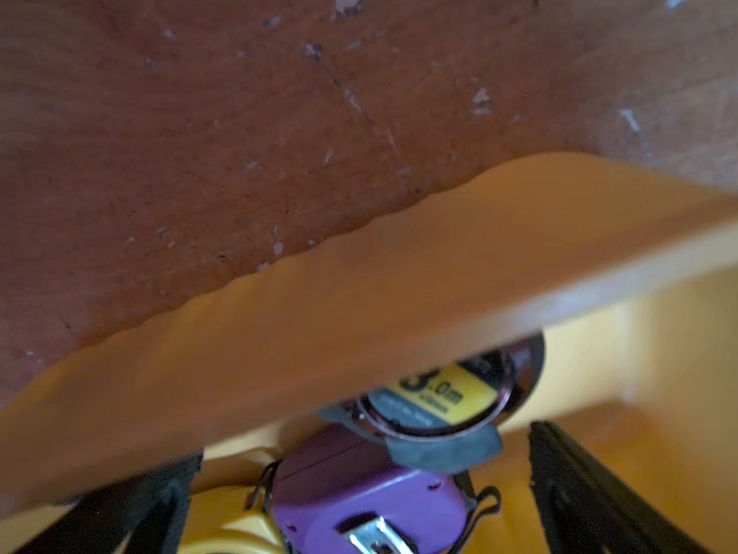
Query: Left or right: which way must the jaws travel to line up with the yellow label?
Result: Right
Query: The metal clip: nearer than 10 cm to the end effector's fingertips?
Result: Yes
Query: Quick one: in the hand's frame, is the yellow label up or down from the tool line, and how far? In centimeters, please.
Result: 2.0 cm up
